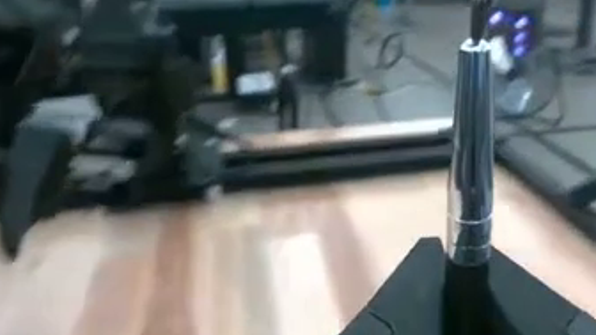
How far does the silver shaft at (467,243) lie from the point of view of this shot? Depth: 3.4 inches.
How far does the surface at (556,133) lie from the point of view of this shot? Depth: 120.0 inches.
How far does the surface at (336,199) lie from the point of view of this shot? Depth: 22.5 inches.
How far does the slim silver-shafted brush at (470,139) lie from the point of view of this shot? Depth: 3.4 inches.
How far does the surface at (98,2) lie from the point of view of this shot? Depth: 20.5 inches.
